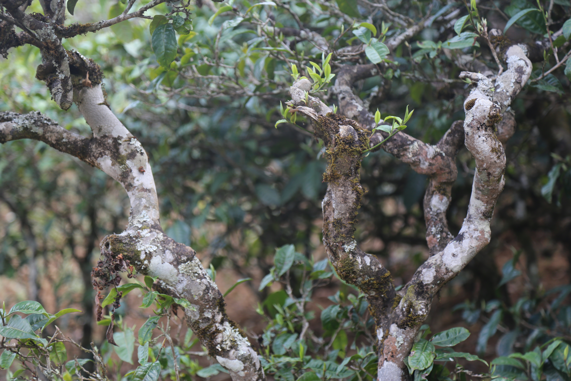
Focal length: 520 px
How long is the leaf stem at pixel (378, 144) from one end to the other? No need to be exact.

5 centimetres

What width must the gripper clear to close on the small green sprout at pixel (391, 128)? No need to be exact.

3 centimetres

How far off is the green leaf at pixel (456, 355) from whoever took this picture? No need to be exact.

62 centimetres

